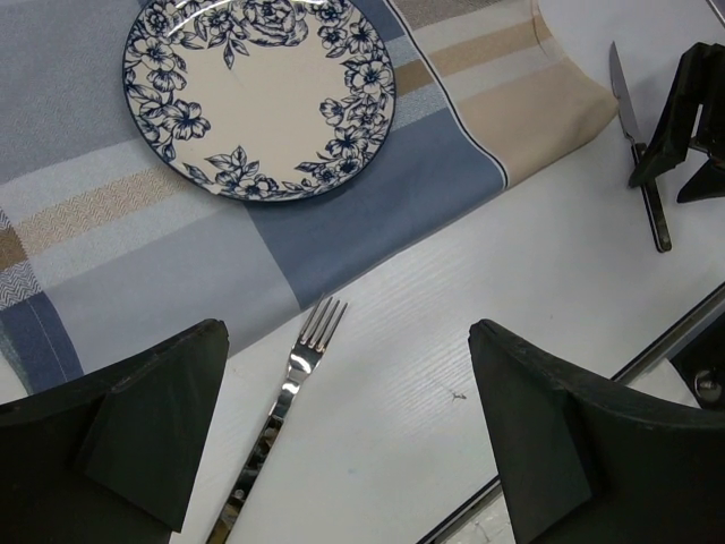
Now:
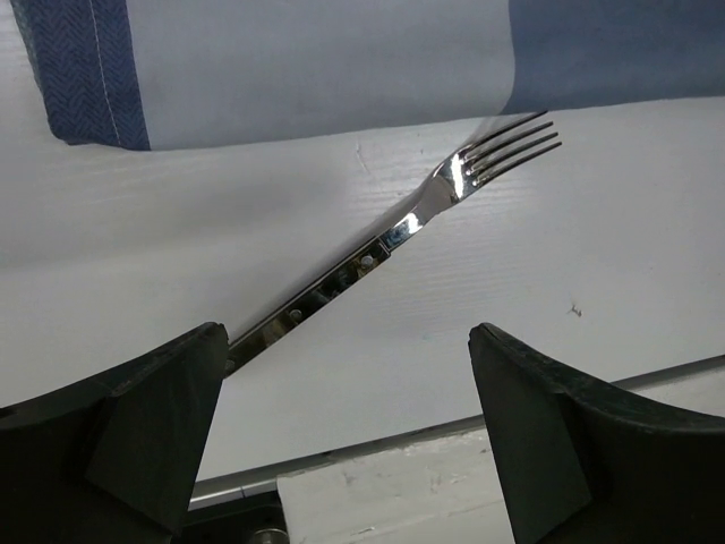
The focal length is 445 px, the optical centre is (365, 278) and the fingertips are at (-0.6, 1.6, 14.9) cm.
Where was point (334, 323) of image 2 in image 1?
[271, 491]
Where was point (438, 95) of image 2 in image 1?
[257, 319]
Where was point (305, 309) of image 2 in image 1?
[244, 487]
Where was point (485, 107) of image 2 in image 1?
[288, 311]
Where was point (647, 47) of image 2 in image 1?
[359, 236]
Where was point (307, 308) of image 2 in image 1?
[245, 485]
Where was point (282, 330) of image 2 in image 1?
[235, 511]
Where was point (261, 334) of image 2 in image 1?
[221, 521]
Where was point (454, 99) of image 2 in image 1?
[266, 316]
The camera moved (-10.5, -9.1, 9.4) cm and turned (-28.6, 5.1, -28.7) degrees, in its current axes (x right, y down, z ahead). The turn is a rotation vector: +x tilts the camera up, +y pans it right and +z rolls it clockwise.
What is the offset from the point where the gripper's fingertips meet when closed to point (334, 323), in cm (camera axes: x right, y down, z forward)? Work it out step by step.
Match in image 1: (271, 491)
Lens distortion: small
Without the rotation = (271, 491) rotated by (28.6, -5.1, 28.7) degrees = (204, 189)
Disparity in y = 189 - 323 = -134 px
Pixels from centre = 189 - 278 = -89 px
Depth = (focal length * move down - pixels from centre * move ahead) / disparity = (445 * (-9.1) - (-89) * 9.4) / (-134) = (-4049.5 - (-836.6)) / (-134) = -3212.9 / (-134) = 24.0 cm
Right of the camera = (x - centre x) * depth / focal length = (334 - 365) * 24.0 / 445 = -1.7 cm
Down from the camera = (y - centre y) * depth / focal length = (323 - 278) * 24.0 / 445 = 2.4 cm
Offset = (right, down, depth) - fingertips = (-1.7, 2.4, 24.0) - (-0.6, 1.6, 14.9) = (-1.1, 0.8, 9.1) cm
Between the fingers? no
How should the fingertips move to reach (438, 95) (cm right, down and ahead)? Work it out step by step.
Match in image 1: (257, 319)
Lens distortion: small
Without the rotation = (257, 319) rotated by (28.6, -5.1, 28.7) degrees = (253, 14)
Disparity in x = 253 - 438 = -185 px
Pixels from centre = 253 - 365 = -112 px
Depth = (focal length * move right - pixels from centre * move ahead) / disparity = (445 * (-10.5) - (-112) * 9.4) / (-185) = (-4672.5 - (-1052.8)) / (-185) = -3619.7 / (-185) = 19.6 cm
Right of the camera = (x - centre x) * depth / focal length = (438 - 365) * 19.6 / 445 = 3.2 cm
Down from the camera = (y - centre y) * depth / focal length = (95 - 278) * 19.6 / 445 = -8.1 cm
Offset = (right, down, depth) - fingertips = (3.2, -8.1, 19.6) - (-0.6, 1.6, 14.9) = (3.8, -9.7, 4.7) cm
Between the fingers? no
